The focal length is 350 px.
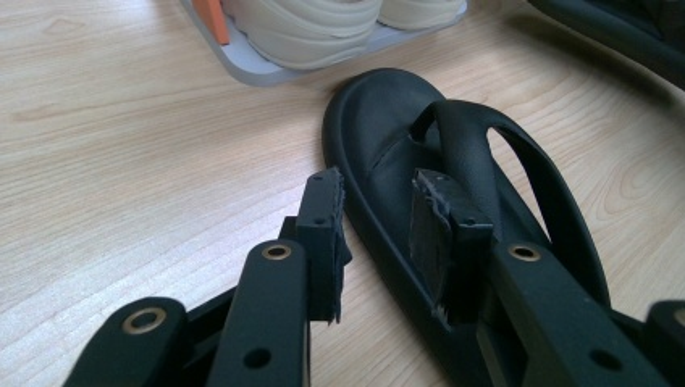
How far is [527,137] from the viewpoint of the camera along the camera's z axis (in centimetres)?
20.0

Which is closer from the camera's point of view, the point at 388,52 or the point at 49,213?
the point at 49,213

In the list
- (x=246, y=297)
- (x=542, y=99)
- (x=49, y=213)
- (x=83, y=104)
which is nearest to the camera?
(x=246, y=297)

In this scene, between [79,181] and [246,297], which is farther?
[79,181]

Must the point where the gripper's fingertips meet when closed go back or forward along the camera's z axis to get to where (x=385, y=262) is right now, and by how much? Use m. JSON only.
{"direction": "forward", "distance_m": 0.076}

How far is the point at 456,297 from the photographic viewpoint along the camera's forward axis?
3.27 inches

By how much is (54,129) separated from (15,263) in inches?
2.83

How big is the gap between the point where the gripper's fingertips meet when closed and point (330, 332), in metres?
0.100

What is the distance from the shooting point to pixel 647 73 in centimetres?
40.1

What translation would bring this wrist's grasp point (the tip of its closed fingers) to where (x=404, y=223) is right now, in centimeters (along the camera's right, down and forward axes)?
(2.5, 1.5, 8.6)

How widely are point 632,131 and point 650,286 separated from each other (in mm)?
164

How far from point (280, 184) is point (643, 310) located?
0.886 ft

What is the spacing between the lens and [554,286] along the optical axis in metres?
0.062

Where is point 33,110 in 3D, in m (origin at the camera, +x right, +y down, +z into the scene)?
(-0.165, -0.044, 0.185)

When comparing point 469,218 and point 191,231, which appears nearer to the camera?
point 469,218

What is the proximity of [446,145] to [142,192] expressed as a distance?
0.531 feet

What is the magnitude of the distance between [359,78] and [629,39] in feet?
0.831

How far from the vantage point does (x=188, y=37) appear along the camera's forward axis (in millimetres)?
235

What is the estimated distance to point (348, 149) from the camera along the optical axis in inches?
8.23

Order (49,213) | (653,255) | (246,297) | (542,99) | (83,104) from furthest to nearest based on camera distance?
1. (542,99)
2. (653,255)
3. (83,104)
4. (49,213)
5. (246,297)

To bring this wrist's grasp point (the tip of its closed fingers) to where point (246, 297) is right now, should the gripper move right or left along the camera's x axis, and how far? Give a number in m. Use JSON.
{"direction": "left", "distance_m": 0.027}

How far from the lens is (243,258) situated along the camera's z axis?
184 millimetres

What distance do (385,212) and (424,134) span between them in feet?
0.213

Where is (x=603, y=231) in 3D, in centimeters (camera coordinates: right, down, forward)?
(20.3, 2.9, 27.1)

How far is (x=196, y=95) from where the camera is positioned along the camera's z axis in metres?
0.218

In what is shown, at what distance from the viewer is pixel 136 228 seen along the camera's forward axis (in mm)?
175

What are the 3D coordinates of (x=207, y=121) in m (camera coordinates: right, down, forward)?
(-0.082, -0.044, 0.212)
